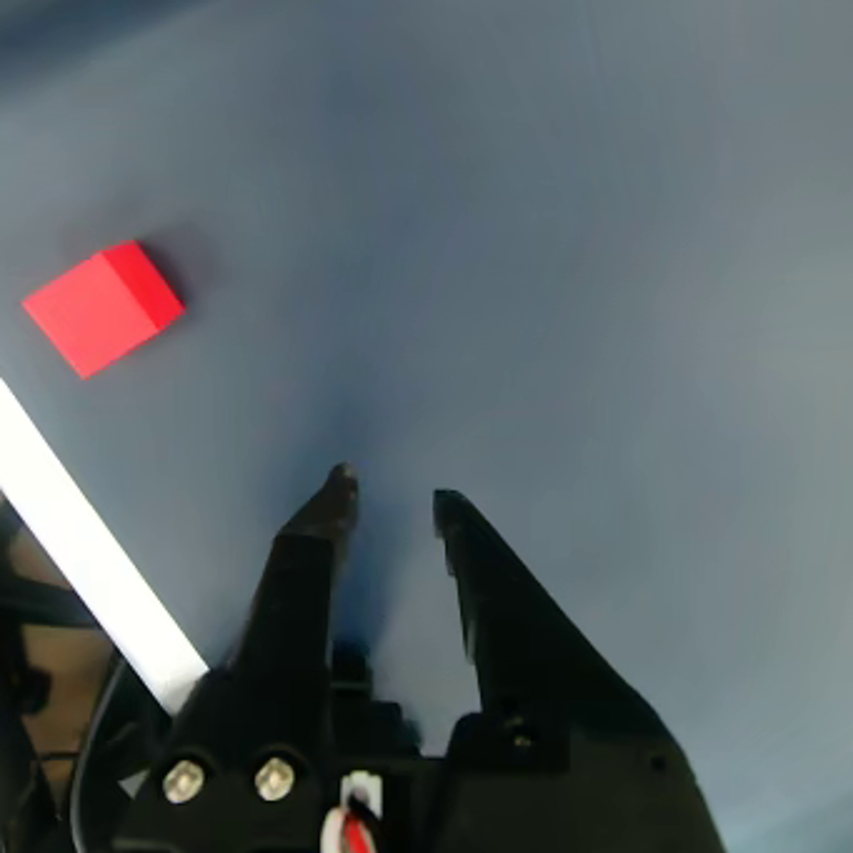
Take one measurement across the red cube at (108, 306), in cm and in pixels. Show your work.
Actual span ≈ 3.4 cm
Endpoints: (51, 342), (161, 273)
Apparent span = √((161 − 51)² + (342 − 273)²) = 130 px
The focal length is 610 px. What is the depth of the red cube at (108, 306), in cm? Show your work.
Depth = focal length × actual span / apparent span = 610 × 3.4 / 130 = 16.0 cm
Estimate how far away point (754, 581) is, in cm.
22.2
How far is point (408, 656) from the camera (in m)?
0.219
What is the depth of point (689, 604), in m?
0.223
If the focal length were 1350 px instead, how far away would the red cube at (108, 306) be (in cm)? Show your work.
Depth = focal length × actual span / apparent span = 1350 × 3.4 / 130 = 35.3 cm
